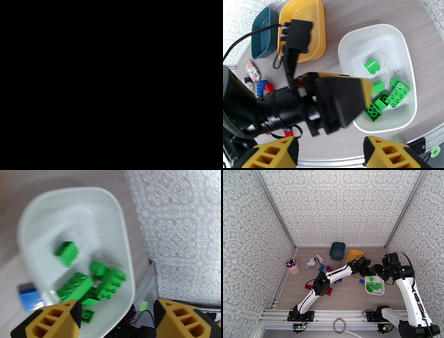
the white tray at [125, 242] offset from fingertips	18 millimeters to the right, 10 millimeters up, 125 millimeters forward
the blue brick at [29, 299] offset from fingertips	130 millimeters to the left, 37 millimeters down, 23 millimeters forward
